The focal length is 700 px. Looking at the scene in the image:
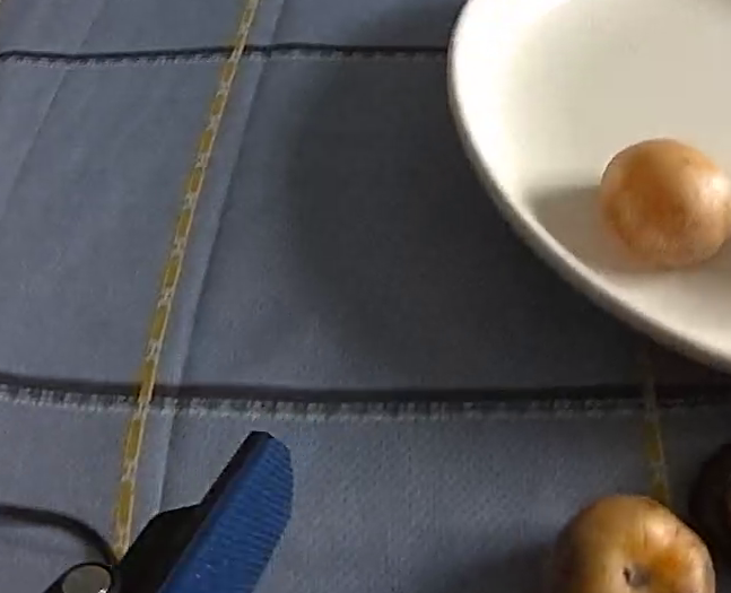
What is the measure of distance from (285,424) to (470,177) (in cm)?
11.5

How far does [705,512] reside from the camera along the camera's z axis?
17.0 cm

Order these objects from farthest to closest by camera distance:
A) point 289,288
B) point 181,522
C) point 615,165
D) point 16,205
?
1. point 16,205
2. point 289,288
3. point 615,165
4. point 181,522

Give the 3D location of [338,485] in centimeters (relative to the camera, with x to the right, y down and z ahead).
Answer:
(-0.9, 5.4, 19.7)

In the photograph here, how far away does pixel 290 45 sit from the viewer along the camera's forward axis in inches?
11.94

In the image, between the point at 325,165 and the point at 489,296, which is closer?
the point at 489,296

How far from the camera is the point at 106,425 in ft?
0.688

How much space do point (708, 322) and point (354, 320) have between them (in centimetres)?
11.5

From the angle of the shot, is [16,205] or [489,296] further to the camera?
[16,205]

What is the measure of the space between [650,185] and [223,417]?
5.95 inches

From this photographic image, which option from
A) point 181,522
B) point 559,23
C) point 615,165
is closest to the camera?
point 181,522

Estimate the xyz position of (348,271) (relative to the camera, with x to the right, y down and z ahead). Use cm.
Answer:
(-0.6, -0.8, 23.6)

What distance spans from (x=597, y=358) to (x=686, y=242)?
0.047 m

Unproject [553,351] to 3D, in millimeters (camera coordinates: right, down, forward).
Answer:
(59, 18, 215)

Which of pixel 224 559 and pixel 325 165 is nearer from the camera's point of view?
pixel 224 559

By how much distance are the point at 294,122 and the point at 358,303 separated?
0.296 feet

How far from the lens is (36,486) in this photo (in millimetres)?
199

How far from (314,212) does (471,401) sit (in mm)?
90

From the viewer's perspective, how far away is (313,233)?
245 millimetres

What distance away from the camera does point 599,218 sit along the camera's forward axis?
0.751ft

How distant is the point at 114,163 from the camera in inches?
10.57

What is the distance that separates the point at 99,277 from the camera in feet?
0.785

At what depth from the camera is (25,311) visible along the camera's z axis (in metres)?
0.233
